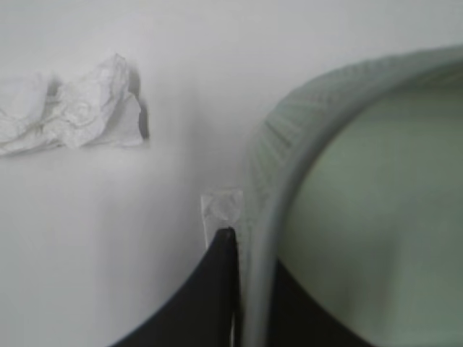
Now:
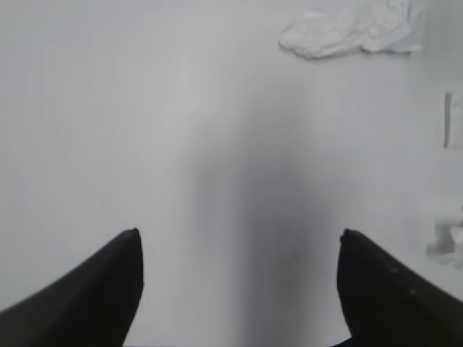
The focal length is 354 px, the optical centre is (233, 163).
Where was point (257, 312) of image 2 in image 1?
out of view
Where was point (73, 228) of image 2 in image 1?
out of view
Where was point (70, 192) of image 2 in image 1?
out of view
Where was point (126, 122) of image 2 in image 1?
out of view
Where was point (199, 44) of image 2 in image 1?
out of view
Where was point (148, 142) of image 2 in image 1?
out of view
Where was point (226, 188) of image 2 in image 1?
out of view
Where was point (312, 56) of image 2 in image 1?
out of view
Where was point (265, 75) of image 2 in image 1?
out of view
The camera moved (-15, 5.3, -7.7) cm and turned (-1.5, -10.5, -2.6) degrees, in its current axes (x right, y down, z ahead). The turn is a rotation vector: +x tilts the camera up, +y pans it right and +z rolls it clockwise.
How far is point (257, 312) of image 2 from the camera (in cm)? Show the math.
Match in image 1: out of view, so can't triangulate
Depth ≈ 30.7 cm
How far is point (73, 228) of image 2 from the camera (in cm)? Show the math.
Match in image 1: out of view, so can't triangulate
Depth ≈ 29.8 cm
